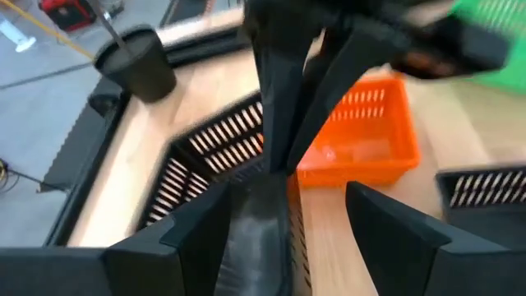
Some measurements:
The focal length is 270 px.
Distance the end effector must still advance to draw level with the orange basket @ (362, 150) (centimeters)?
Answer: Approx. 20.1 cm.
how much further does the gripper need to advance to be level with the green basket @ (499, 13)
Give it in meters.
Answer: Approx. 0.290 m.
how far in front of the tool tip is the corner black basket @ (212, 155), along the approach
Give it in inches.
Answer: Approx. 5.2 in.
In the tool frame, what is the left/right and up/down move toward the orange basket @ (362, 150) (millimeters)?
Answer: Right 105 mm, down 53 mm.
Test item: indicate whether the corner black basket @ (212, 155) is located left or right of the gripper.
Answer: Left.
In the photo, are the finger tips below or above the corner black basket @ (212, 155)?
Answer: Below.
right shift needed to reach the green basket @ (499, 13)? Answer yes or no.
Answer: Yes.
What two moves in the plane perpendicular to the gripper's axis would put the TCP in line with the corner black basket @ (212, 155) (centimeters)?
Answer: Left 5.9 cm, down 3.3 cm.
